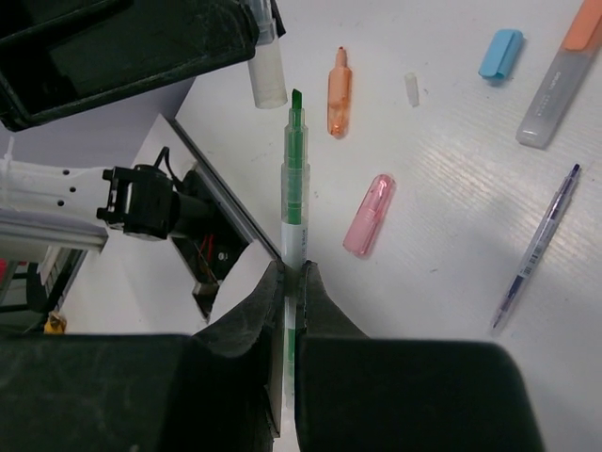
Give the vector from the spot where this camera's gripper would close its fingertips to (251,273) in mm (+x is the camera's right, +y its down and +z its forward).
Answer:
(-67, 44, 319)

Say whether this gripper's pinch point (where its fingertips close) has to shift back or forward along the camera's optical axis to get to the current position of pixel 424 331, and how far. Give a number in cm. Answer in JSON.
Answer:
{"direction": "forward", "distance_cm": 17.6}

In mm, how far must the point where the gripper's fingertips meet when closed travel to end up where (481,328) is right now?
216

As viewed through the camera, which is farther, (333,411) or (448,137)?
(448,137)

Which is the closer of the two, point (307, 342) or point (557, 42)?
point (307, 342)

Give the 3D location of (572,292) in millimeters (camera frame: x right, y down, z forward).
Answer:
(189, 50, 262)

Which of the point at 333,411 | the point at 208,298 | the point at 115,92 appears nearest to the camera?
the point at 333,411

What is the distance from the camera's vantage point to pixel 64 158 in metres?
0.67

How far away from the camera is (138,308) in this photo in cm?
64.1

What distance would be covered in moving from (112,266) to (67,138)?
255mm

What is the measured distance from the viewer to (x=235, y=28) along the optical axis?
0.09 meters

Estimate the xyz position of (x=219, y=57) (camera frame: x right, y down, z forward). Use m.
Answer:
(-0.024, -0.044, 0.099)

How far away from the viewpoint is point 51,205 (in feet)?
1.32

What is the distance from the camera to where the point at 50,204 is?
0.40 m

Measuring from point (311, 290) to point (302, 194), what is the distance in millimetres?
37

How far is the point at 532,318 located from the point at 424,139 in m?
0.18

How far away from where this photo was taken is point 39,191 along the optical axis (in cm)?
39.5

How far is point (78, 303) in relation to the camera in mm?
807

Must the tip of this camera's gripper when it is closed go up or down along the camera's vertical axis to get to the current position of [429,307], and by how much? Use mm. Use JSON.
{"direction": "down", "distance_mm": 55}

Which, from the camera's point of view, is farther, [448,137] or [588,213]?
[448,137]

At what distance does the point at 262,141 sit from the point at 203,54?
42.1cm

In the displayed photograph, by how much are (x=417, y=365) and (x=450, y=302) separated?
0.31 m

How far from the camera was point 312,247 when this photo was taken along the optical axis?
1.387 ft

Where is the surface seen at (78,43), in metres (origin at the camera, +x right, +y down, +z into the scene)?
(-0.069, -0.054, 0.110)

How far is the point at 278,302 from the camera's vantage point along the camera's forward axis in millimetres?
102

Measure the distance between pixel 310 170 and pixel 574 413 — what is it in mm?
329

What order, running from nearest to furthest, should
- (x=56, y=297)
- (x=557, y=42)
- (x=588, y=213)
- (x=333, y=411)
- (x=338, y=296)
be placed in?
(x=333, y=411) < (x=588, y=213) < (x=557, y=42) < (x=338, y=296) < (x=56, y=297)
